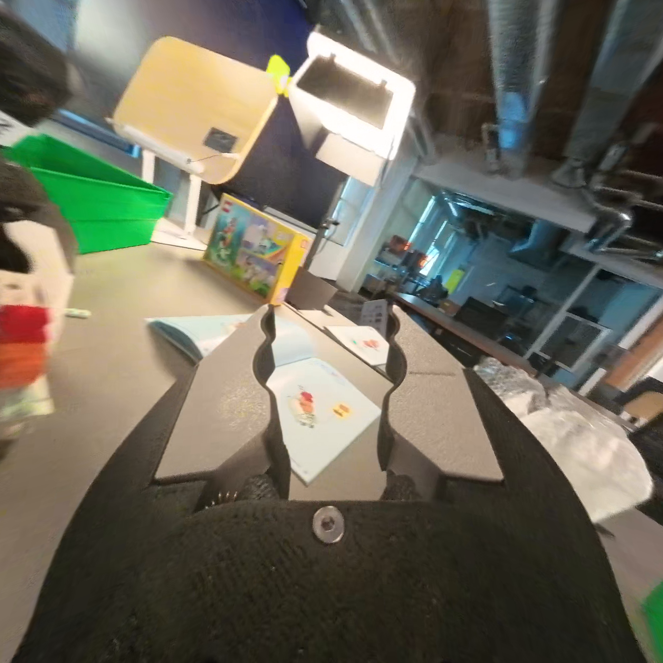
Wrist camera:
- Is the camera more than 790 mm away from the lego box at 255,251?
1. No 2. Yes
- 1
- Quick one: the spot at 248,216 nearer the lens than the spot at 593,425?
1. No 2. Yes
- 1
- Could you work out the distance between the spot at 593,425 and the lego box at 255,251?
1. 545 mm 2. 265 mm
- 1
